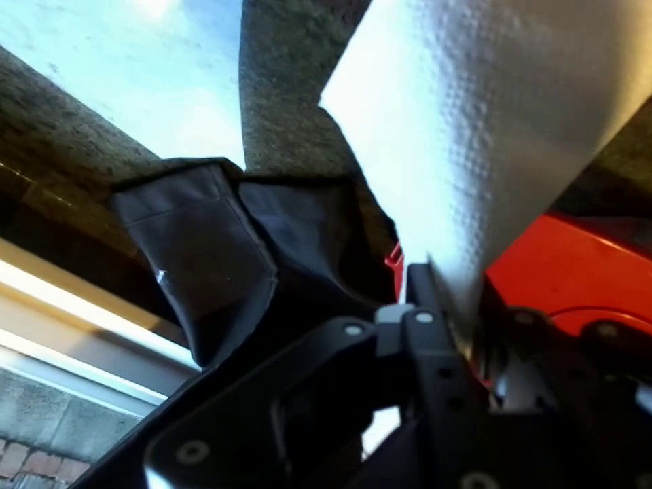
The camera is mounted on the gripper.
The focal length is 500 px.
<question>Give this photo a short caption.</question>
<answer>Gripper holding a white paper towel</answer>
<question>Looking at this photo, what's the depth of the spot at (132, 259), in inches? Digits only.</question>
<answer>19.0</answer>
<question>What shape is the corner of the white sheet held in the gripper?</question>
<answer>It comes to a pointed corner.</answer>
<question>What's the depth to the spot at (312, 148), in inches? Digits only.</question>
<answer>12.3</answer>
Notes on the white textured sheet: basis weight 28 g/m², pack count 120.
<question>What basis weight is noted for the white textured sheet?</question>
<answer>28 g/m²</answer>
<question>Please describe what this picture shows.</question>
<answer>A black gripper holds a textured white paper or cloth sheet above a dark surface, with a black item, a red object and another pale sheet nearby.</answer>
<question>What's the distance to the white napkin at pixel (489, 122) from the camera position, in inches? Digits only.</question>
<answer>5.4</answer>
